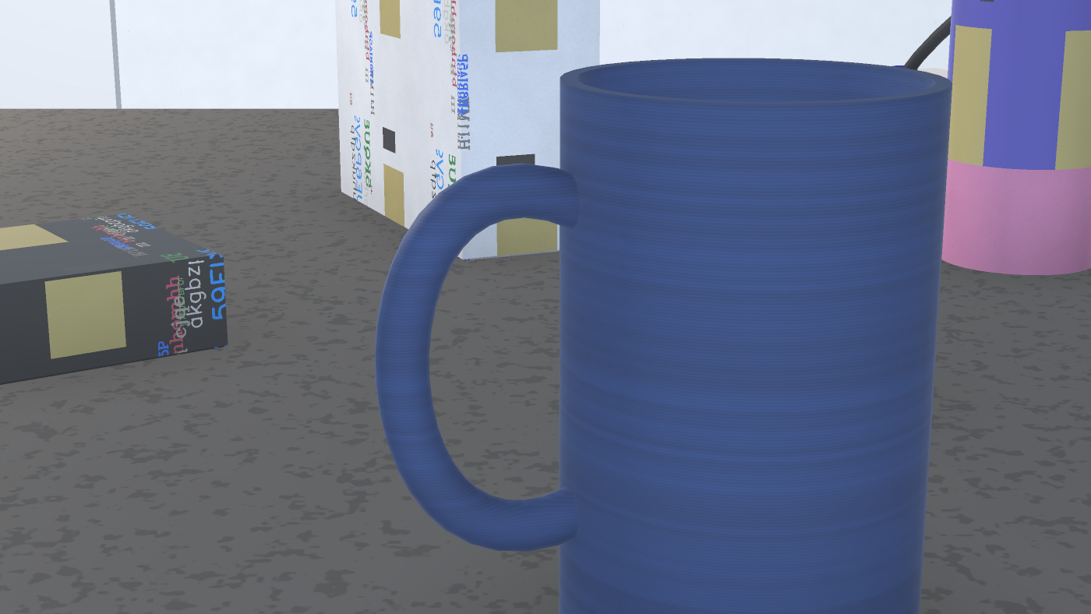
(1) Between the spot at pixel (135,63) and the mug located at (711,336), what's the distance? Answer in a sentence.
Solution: The actual distance between the spot at pixel (135,63) and the mug located at (711,336) is close to 3.437 m.
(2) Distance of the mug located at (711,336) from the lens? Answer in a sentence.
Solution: Measured from the camera, the mug located at (711,336) is 0.283 m away.
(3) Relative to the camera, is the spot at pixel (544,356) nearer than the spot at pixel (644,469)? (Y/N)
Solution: N
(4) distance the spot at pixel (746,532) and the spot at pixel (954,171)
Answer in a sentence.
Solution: Measured in 3D, the distance from the spot at pixel (746,532) to the spot at pixel (954,171) is 0.373 m.
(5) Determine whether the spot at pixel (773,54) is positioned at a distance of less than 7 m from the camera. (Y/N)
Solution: Y
